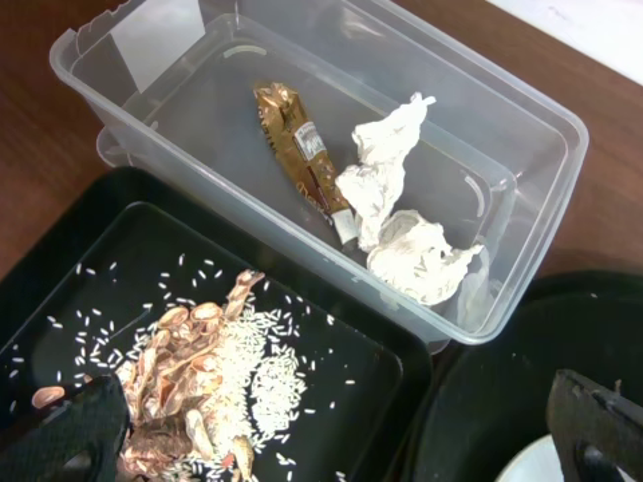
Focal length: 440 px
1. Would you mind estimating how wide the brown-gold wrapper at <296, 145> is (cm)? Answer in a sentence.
Measured across, the brown-gold wrapper at <296, 145> comes to 3.6 centimetres.
